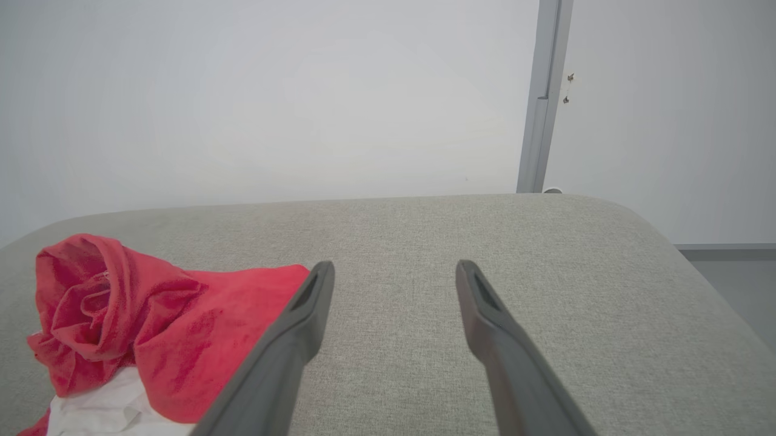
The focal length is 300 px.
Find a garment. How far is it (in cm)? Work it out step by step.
Pixel: (138, 312)
Endpoints: (151, 406), (172, 265)
Span in pixels = √((172 − 151)² + (406 − 265)²) = 143 px
Real span ≈ 9.1 cm
Distance from the camera = focal length × real span ÷ span in pixels = 300 × 9.1 ÷ 143 = 19.1 cm
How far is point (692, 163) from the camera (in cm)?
57.3
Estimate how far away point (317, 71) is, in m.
0.514
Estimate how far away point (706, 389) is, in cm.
18.6
